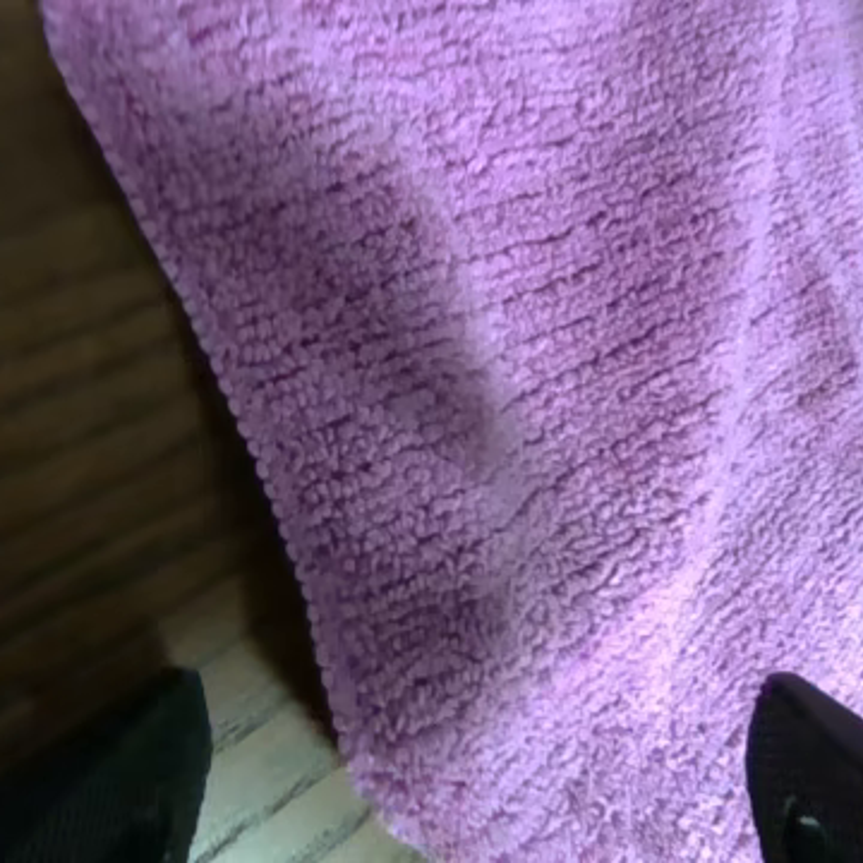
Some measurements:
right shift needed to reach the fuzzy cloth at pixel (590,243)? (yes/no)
yes
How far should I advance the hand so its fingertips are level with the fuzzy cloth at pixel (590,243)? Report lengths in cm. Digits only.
6.8
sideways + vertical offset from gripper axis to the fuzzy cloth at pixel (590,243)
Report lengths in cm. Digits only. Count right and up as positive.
(2.2, 4.2)
